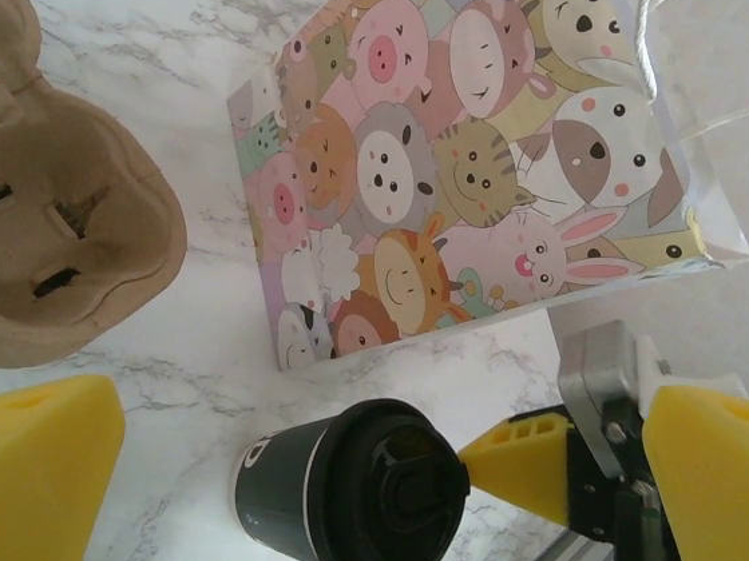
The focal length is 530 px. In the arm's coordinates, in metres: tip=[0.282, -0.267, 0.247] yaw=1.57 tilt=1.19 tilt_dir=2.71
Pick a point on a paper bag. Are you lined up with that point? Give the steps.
Paper bag: at (475, 154)
Where the gripper would land if lowered straight down: (22, 470)
Offset right in the image ≈ 0.102 m
Offset up in the image ≈ 0.136 m
Image right, in the arm's axes = (cos(yaw), sin(yaw)) = (cos(1.57), sin(1.57)) = (0.001, 1.000)
Image up, in the arm's axes = (-sin(yaw), cos(yaw)) = (-1.000, 0.001)
Move = offset right · image right + offset up · image up = 0.102 · (0.001, 1.000) + 0.136 · (-1.000, 0.001) = (-0.136, 0.102) m
Goal = tip + move = (0.282, -0.267) + (-0.136, 0.102) = (0.146, -0.165) m
Distance to move = √((-0.136)² + 0.102²) = 0.170 m
Lined up (within 0.02 m)? 0.170 ≥ 0.02, so no
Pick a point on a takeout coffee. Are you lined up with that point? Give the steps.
Takeout coffee: at (343, 494)
Where the gripper would land if lowered straight down: (22, 470)
Offset right in the image ≈ 0.099 m
Offset up in the image ≈ -0.009 m
Image right, in the arm's axes = (cos(yaw), sin(yaw)) = (cos(1.57), sin(1.57)) = (0.001, 1.000)
Image up, in the arm's axes = (-sin(yaw), cos(yaw)) = (-1.000, 0.001)
Move = offset right · image right + offset up · image up = 0.099 · (0.001, 1.000) + (-0.009) · (-1.000, 0.001) = (0.009, 0.099) m
Goal = tip + move = (0.282, -0.267) + (0.009, 0.099) = (0.291, -0.168) m
Distance to move = √(0.009² + 0.099²) = 0.099 m
Lined up (within 0.02 m)? 0.099 ≥ 0.02, so no
